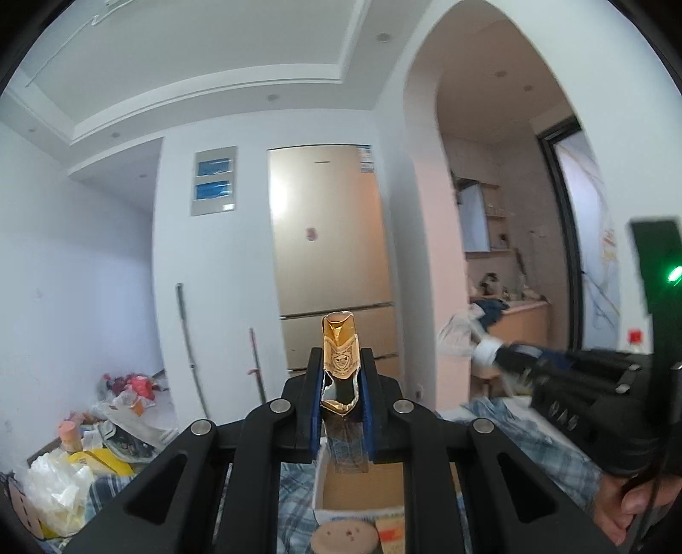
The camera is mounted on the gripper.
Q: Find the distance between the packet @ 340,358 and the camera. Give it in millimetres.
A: 100 millimetres or so.
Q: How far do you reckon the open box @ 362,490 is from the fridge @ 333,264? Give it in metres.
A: My estimate is 0.937 metres.
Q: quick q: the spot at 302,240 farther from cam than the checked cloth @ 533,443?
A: Yes
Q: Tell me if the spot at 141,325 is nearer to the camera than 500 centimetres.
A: Yes
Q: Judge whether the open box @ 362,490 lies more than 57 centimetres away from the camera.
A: No
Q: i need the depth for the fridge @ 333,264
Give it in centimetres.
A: I'd estimate 115.7 centimetres.
